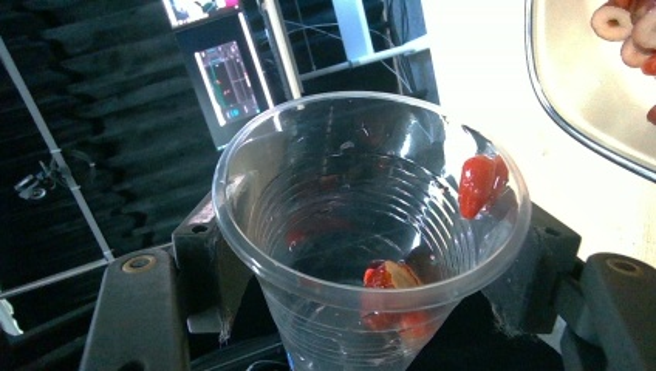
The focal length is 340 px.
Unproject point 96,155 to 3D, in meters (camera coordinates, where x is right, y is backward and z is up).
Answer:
(-1.471, -2.118, 0.194)

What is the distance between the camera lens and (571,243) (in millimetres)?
74

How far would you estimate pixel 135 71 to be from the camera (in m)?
2.008

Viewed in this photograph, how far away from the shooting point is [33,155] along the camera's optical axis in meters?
2.080

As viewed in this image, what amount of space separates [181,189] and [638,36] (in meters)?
2.372

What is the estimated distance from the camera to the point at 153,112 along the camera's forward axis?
208.0cm

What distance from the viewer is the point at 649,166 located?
0.117 meters

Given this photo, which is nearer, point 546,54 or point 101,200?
point 546,54

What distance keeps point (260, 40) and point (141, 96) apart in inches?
34.03

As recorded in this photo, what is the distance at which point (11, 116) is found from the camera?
200.7cm

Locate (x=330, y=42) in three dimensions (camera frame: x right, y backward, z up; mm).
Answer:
(13, -1990, 852)

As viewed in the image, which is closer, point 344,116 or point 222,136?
point 344,116

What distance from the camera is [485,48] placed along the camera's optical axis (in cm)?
37.4

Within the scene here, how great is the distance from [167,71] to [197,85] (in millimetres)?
359

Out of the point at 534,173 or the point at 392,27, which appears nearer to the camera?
the point at 534,173

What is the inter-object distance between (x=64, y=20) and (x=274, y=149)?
2.513 meters

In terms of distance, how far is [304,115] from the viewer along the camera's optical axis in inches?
4.62

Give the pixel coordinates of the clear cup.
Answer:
(372, 232)
